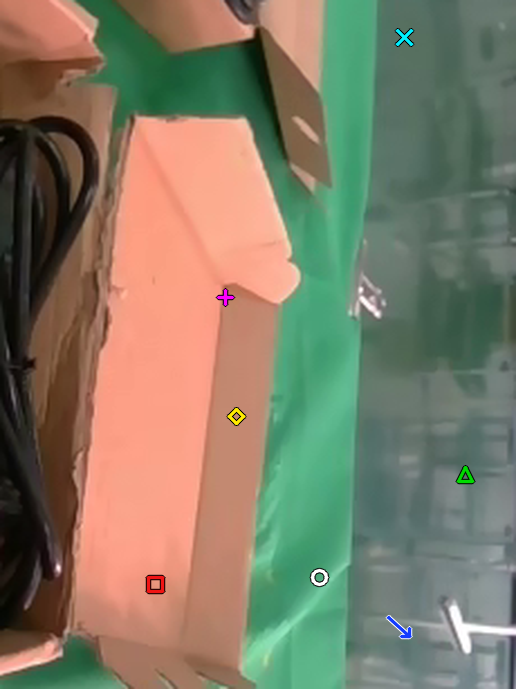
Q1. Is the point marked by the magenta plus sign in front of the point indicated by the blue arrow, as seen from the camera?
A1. Yes.

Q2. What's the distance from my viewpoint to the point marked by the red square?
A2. 44.3 centimeters.

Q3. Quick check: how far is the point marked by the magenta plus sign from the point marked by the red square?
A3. 18.6 centimeters.

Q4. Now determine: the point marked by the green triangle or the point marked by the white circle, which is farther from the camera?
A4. The point marked by the green triangle.

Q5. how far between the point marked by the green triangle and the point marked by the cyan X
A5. 180.2 centimeters.

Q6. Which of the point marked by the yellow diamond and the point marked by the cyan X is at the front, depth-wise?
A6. The point marked by the yellow diamond.

